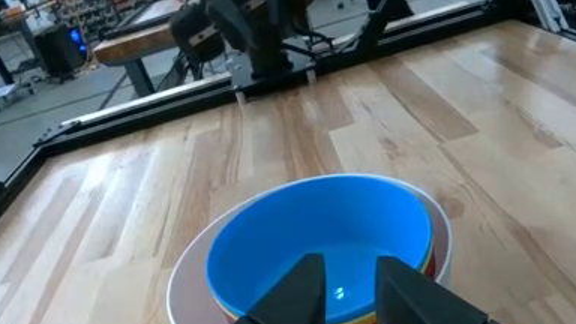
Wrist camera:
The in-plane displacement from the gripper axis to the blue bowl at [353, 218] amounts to 1.8 centimeters right and 6.2 centimeters down.
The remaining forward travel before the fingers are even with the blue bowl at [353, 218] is 19.8 centimeters.
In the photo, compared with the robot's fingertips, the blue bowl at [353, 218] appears higher.
